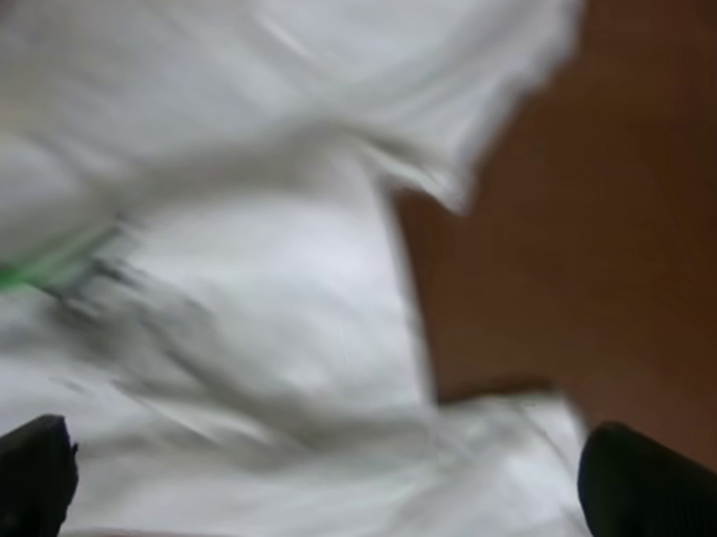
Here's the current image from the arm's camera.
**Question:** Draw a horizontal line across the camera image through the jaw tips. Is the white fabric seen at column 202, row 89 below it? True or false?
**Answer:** False

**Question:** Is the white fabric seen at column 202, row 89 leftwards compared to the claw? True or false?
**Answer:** True

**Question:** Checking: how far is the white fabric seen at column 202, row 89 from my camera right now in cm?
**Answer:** 35 cm

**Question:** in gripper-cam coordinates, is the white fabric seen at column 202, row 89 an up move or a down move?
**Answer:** Up

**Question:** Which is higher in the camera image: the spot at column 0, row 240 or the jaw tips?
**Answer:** The spot at column 0, row 240

